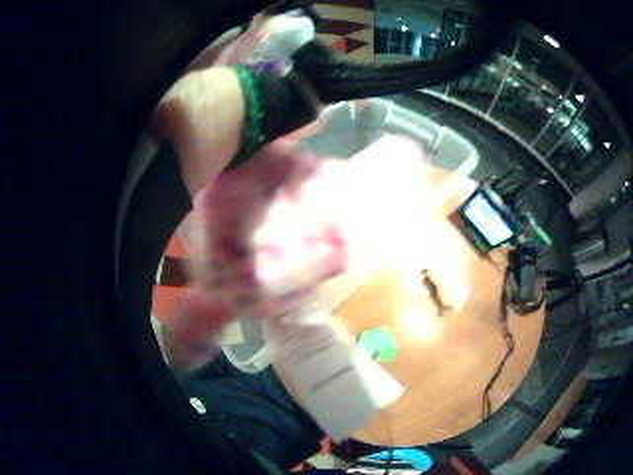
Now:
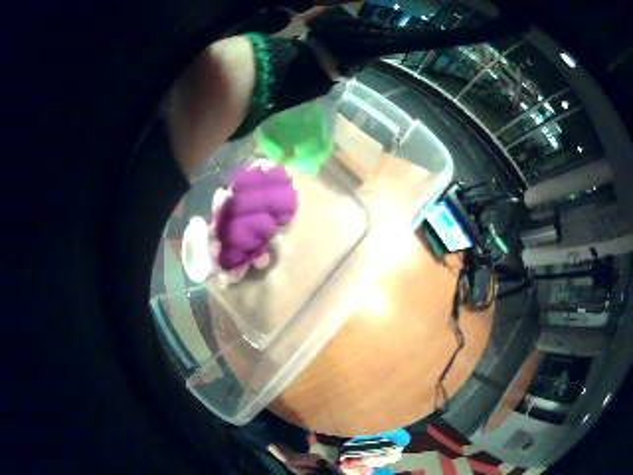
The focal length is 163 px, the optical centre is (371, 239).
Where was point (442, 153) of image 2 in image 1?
[467, 149]
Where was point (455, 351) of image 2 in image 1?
[505, 356]
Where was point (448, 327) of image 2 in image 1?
[496, 329]
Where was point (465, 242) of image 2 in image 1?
[506, 232]
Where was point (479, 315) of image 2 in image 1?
[528, 317]
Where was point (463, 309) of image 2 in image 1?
[511, 310]
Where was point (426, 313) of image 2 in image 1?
[474, 311]
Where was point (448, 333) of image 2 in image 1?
[496, 336]
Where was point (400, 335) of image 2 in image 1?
[447, 332]
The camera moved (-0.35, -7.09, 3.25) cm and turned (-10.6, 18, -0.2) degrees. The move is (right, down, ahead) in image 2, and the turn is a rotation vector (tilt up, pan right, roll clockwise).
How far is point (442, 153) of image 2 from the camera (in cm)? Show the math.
Same point in image 1: (467, 149)
Lens distortion: too large to triangulate
Estimated depth: about 16.4 cm
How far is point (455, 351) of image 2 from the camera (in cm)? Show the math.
Same point in image 1: (505, 356)
Lens distortion: too large to triangulate
Estimated depth: about 32.0 cm
